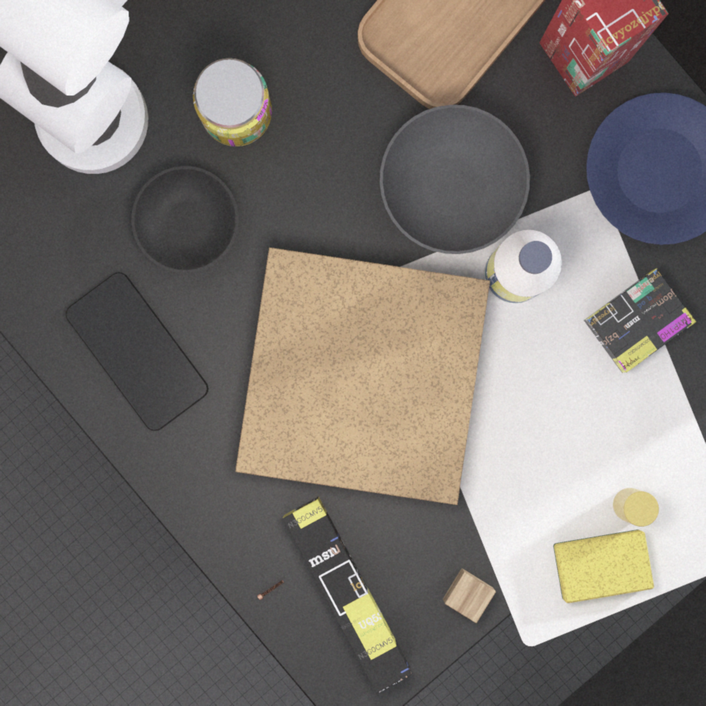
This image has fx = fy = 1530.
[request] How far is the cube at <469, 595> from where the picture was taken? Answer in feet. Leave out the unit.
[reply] 5.1
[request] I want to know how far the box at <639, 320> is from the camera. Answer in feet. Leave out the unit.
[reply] 5.2
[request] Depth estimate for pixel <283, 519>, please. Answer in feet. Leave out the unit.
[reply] 5.1
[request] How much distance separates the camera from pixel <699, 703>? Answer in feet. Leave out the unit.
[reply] 6.5
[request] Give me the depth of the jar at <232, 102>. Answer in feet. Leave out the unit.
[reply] 5.0
